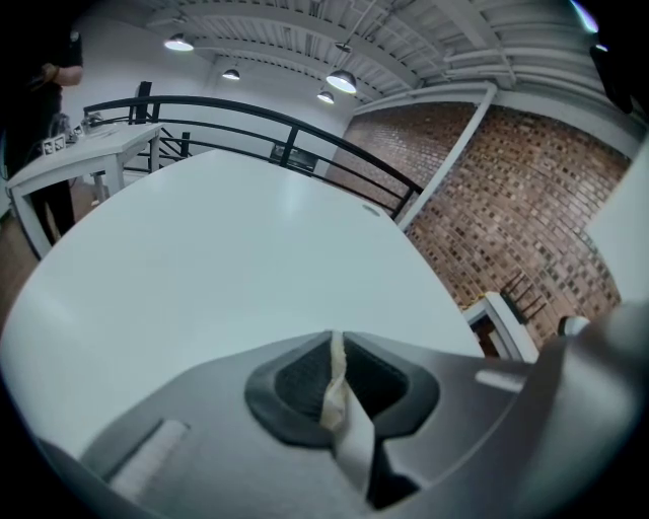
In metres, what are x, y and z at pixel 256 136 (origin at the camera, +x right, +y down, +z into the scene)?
(-0.608, -1.000, 0.993)

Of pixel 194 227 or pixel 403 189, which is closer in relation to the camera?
pixel 194 227

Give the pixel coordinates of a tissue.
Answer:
[333, 397]

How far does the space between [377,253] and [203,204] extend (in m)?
0.282

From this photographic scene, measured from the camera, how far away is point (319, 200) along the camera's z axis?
0.341 metres

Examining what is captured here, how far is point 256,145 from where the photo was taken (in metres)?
3.843

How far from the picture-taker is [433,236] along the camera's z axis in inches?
54.08

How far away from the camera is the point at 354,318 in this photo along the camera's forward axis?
14.5cm

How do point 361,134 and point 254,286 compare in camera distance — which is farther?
point 361,134

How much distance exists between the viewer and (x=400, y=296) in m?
0.199

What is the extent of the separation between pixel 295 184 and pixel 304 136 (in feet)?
17.513

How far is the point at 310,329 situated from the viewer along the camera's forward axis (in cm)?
11.9

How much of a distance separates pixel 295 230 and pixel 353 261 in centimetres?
9.3

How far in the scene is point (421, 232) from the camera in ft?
4.967

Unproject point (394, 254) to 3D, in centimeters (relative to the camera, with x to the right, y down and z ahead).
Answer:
(13.1, -0.4, 29.2)

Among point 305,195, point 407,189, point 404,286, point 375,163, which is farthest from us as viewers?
point 407,189

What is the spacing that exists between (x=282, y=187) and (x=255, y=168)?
107 mm

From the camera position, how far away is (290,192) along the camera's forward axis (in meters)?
0.304
